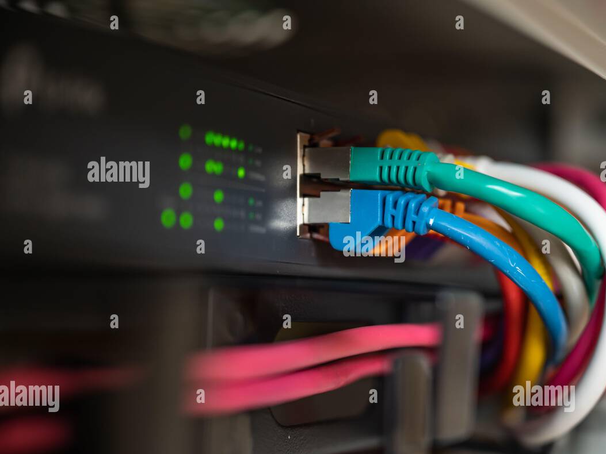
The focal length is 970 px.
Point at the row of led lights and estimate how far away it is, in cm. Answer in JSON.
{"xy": [187, 216], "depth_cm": 24.8}
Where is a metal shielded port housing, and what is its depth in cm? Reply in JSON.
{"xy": [319, 189], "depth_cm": 28.0}
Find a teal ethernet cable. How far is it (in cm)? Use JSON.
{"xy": [461, 183], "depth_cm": 26.8}
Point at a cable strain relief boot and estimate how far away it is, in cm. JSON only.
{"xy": [392, 166], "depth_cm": 27.3}
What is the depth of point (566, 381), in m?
0.31
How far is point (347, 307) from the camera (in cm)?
30.7
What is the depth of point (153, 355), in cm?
26.8
